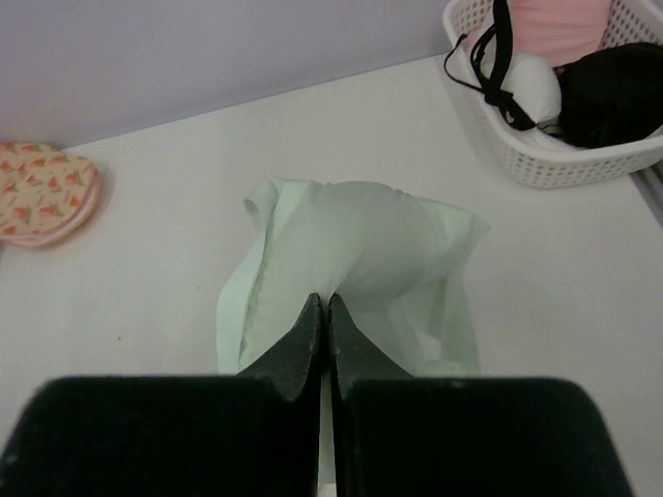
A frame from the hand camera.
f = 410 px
[request] Depth of the mint bra at pixel x=363, y=249 from the viewer? Tell me briefly.
[reply] Its depth is about 13.9 centimeters.
[request] Pixel x=279, y=324 or pixel x=32, y=362: which one is nearer the camera? Tell me briefly.
[reply] Going with pixel x=279, y=324.
[request] In this image, which is closer: pixel x=643, y=142 or pixel x=181, y=72? Tell me briefly.
[reply] That's pixel x=643, y=142.
[request] What's the as-the-crow-flies distance from the mint bra at pixel x=363, y=249 to pixel x=537, y=206? Tell me briefly.
[reply] Roughly 43.3 centimeters.
